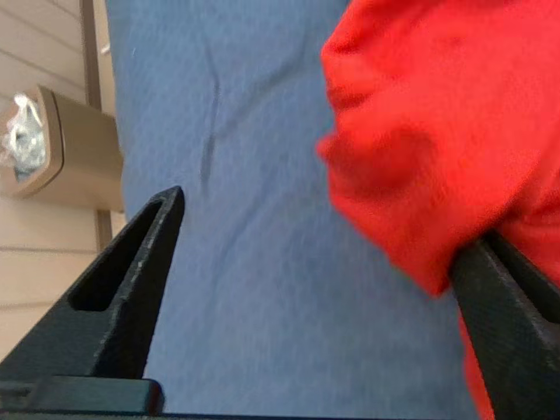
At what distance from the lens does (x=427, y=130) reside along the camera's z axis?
3.86 inches

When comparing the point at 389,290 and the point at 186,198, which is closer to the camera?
the point at 389,290

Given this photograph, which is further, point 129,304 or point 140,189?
point 140,189

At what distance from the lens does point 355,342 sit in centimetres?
14.6

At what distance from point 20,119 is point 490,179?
100.7 cm

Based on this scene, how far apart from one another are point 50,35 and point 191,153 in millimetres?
1208

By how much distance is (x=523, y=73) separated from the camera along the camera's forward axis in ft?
0.326

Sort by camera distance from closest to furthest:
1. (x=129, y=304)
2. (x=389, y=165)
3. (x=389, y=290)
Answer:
(x=129, y=304), (x=389, y=165), (x=389, y=290)

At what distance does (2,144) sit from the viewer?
0.869 m

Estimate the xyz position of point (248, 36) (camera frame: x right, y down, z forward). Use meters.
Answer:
(-0.016, -0.086, 0.190)

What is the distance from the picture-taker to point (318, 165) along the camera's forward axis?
0.167 meters

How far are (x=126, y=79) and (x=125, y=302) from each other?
18.9cm

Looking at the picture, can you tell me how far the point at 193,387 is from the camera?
0.580 feet

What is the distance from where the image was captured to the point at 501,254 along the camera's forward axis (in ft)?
0.313

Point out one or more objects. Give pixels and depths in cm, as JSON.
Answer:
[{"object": "bunched red sleeve", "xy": [402, 175], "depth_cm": 10.6}]

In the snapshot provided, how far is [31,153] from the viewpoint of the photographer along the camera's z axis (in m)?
0.861

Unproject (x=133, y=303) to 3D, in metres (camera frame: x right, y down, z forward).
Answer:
(-0.032, 0.020, 0.083)

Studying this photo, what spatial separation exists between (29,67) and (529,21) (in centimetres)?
124.1
